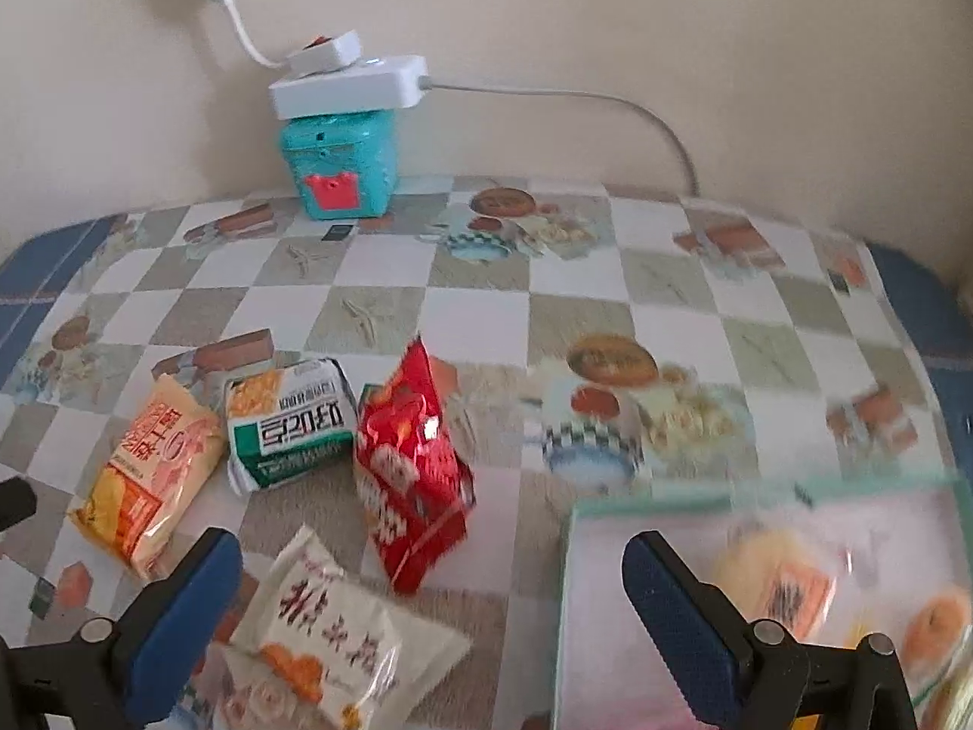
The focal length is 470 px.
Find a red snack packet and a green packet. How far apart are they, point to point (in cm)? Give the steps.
Red snack packet: at (413, 485), depth ≈ 15.7 cm
Green packet: at (291, 417), depth ≈ 22.0 cm
Gap in the image plane ≈ 6.5 cm
Depth gap = 22.0 - 15.7 = 6.3 cm
Distance = √(gap in the image plane² + depth gap²) = √(6.5² + 6.3²) = 9.1 cm
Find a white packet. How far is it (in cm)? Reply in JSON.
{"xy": [346, 649], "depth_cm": 16.1}
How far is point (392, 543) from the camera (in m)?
0.176
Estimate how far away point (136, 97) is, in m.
0.330
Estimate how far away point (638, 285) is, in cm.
28.7
